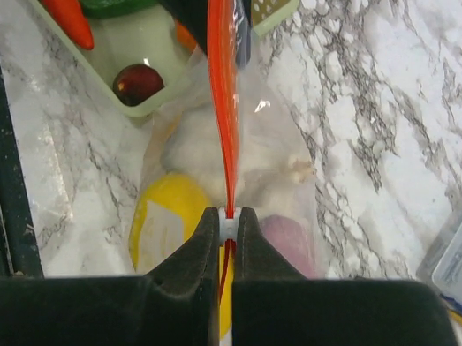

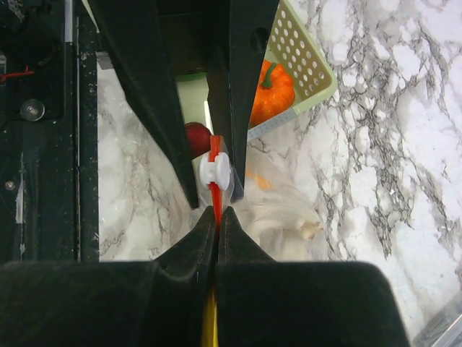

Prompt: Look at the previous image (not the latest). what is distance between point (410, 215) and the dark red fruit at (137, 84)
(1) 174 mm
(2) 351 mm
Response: (2)

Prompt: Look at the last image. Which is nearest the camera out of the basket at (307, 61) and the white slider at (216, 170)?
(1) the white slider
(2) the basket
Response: (1)

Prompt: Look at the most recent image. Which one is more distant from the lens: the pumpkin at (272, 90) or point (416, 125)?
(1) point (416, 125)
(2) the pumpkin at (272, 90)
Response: (1)

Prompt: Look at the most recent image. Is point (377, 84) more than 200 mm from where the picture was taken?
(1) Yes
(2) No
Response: (1)

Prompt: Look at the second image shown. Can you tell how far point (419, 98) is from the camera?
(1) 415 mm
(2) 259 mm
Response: (1)

